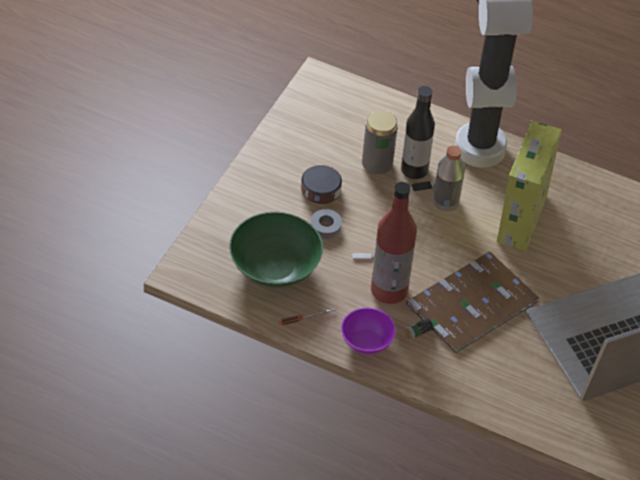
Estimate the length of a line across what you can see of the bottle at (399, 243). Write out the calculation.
Real span ≈ 7.3 cm
Endpoints: (376, 240), (414, 245)
Span in the image = √((414 − 376)² + (245 − 240)²) = 38 px
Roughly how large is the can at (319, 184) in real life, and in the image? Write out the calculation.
Real span ≈ 8.2 cm
Endpoints: (301, 184), (341, 184)
Span in the image = 341 − 301 = 40 px
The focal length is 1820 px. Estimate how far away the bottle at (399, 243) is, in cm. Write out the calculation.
Depth = focal length × real span ÷ span in the image = 1820 × 7.3 ÷ 38 = 349.6 cm
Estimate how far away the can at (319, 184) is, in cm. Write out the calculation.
Depth = focal length × real span ÷ span in the image = 1820 × 8.2 ÷ 40 = 373.1 cm
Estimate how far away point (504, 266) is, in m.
3.662
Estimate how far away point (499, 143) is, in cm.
384.9
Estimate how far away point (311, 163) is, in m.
3.831
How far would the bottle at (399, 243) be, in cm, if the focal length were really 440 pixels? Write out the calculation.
Depth = focal length × real span ÷ span in the image = 440 × 7.3 ÷ 38 = 84.5 cm
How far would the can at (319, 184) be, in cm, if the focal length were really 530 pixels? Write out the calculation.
Depth = focal length × real span ÷ span in the image = 530 × 8.2 ÷ 40 = 108.7 cm
